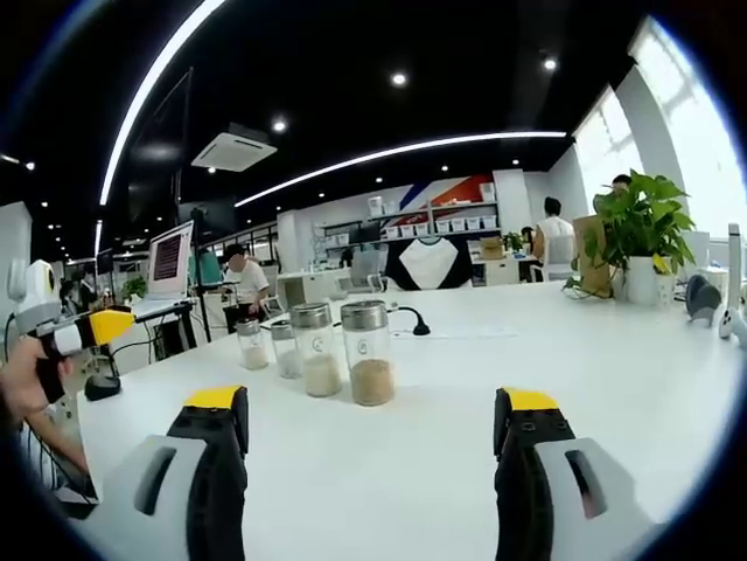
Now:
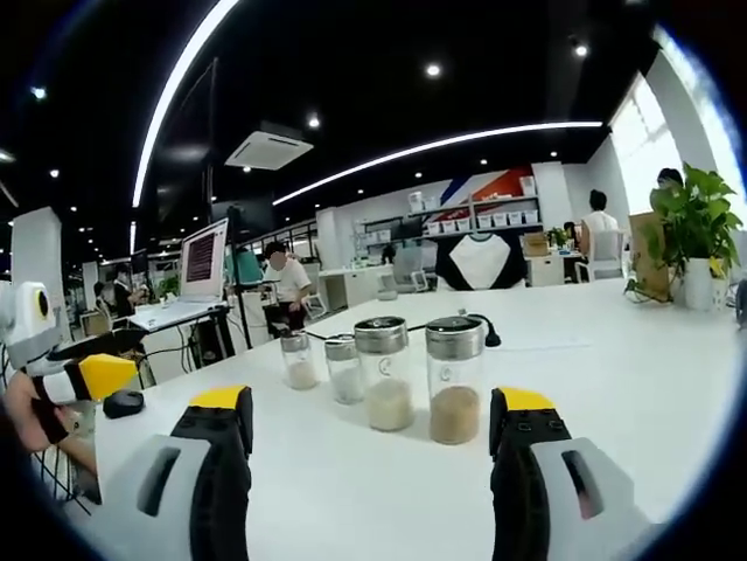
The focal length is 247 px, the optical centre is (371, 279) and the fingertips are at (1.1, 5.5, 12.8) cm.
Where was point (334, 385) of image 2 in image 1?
[280, 363]
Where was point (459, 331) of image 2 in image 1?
[366, 308]
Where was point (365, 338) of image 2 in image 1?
[297, 315]
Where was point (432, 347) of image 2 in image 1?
[345, 322]
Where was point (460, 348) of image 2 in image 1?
[365, 321]
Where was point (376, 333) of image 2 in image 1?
[305, 311]
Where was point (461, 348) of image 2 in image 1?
[366, 321]
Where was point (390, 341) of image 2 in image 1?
[316, 318]
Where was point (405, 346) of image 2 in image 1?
[328, 323]
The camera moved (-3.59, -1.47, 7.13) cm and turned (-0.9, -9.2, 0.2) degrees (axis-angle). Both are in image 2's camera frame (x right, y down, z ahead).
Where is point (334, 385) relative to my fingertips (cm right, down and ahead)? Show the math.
In image 1: (280, 363)
Lens distortion: small
Corrected for the turn = (280, 363) rotated by (0.9, 9.2, -0.2) degrees = (323, 355)
Disparity in y = 355 - 385 = -30 px
Pixels from centre = 355 - 279 = 76 px
Depth = (focal length · move down - pixels from centre · move ahead) / disparity = (247 · (-1.47) - 76 · 7.13) / (-30) = (-363.09 - 541.88) / (-30) = -904.97 / (-30) = 30.2 cm
Right of the camera ≈ -4.9 cm
Down from the camera ≈ 13.8 cm
Offset = (right, down, depth) - fingertips = (-4.9, 13.8, 30.2) - (1.1, 5.5, 12.8) = (-6.0, 8.3, 17.4) cm
Between the fingers? no
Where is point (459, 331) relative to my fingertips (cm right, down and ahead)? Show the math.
In image 1: (366, 308)
Lens distortion: too large to triangulate
Estimated depth ≈ 18.9 cm
Right of the camera ≈ 7.2 cm
Down from the camera ≈ 4.2 cm
Offset = (right, down, depth) - fingertips = (7.2, 4.2, 18.9) - (1.1, 5.5, 12.8) = (6.1, -1.3, 6.1) cm
Between the fingers? no
